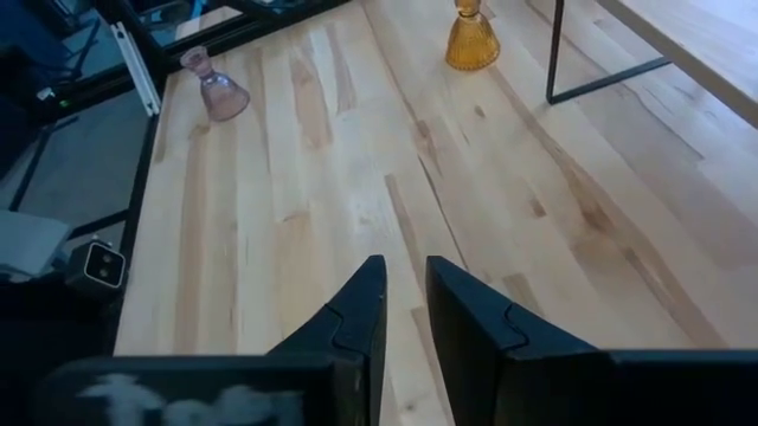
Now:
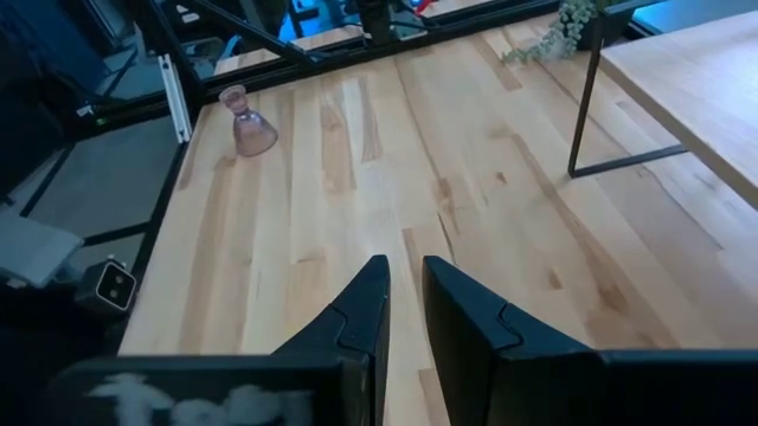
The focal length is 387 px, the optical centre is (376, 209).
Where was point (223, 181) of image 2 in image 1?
[199, 150]
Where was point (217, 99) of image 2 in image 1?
[181, 65]
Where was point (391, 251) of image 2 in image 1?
[375, 198]
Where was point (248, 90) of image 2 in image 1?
[211, 52]
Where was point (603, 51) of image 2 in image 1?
out of view
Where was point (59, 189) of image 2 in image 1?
[43, 182]
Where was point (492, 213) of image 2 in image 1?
[472, 149]
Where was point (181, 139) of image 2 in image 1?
[151, 111]
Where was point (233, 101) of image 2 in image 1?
[197, 64]
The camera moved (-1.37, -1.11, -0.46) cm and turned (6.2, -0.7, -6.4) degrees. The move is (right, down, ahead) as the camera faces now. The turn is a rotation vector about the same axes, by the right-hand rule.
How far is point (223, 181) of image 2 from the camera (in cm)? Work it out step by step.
Match in image 1: (199, 150)
Lens distortion: small
Without the rotation = (199, 150) rotated by (-6.2, 0.7, 6.4) degrees = (212, 174)
Shift in x = 212 − 223 = -11 px
Pixels from centre = 212 − 376 = -164 px
Depth = (focal length × move right − pixels from centre × move ahead) ÷ shift = (387 × (-1.37) − (-164) × (-0.46)) ÷ (-11) = (-530.19 − 75.44) ÷ (-11) = -605.63 ÷ (-11) = 55.1 cm
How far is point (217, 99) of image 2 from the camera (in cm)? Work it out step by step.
Match in image 1: (181, 65)
Lens distortion: small
Without the rotation = (181, 65) rotated by (-6.2, 0.7, 6.4) degrees = (208, 92)
Shift in x = 208 − 217 = -9 px, too small to triangulate
Depth by eye ≈ 73.1 cm
